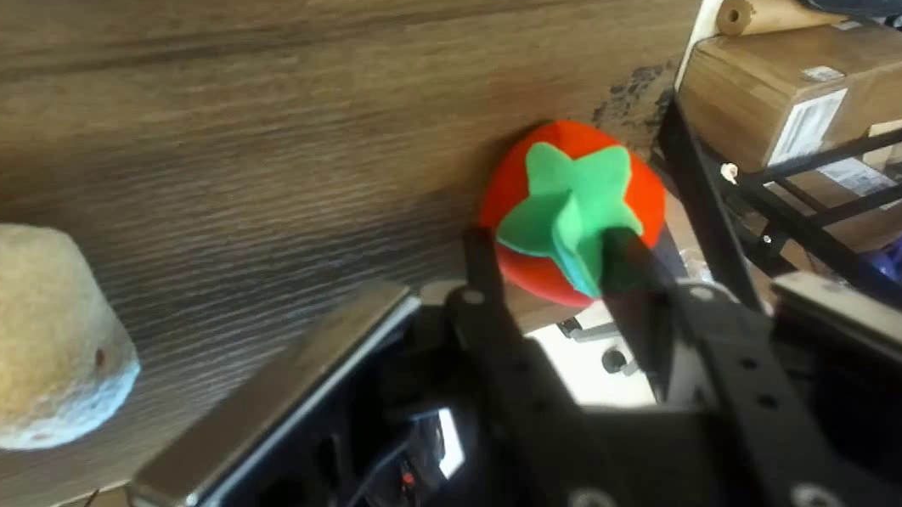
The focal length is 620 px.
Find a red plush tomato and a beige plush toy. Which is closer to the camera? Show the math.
Red plush tomato: at (532, 272), depth ≈ 17.4 cm
Beige plush toy: at (22, 357), depth ≈ 11.5 cm
Comparison: 11.5 < 17.4
Closer to the camera: beige plush toy
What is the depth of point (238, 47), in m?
0.130
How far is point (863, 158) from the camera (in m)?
1.271
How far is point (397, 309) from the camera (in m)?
0.118
